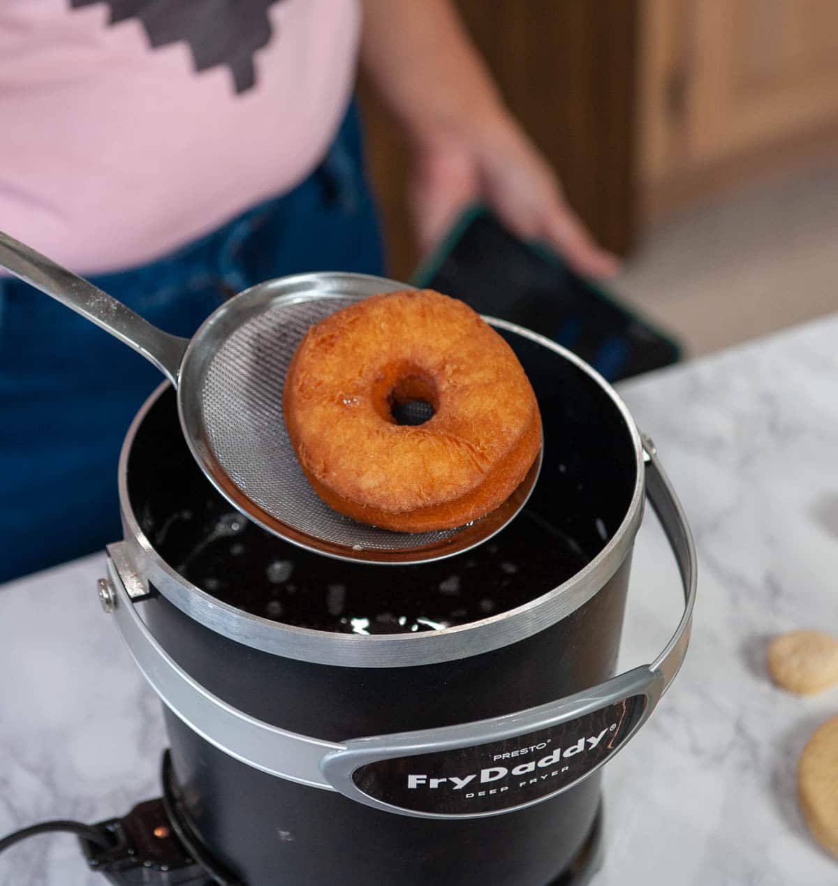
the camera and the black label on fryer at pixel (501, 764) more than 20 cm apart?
Yes
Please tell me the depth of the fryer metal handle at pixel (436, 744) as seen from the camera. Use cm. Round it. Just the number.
51
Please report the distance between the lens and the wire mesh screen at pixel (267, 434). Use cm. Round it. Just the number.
62
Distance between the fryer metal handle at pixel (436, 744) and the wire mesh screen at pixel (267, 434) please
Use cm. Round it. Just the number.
16
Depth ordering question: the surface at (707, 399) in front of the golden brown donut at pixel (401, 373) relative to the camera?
No
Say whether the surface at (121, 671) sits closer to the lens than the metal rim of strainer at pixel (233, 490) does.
No
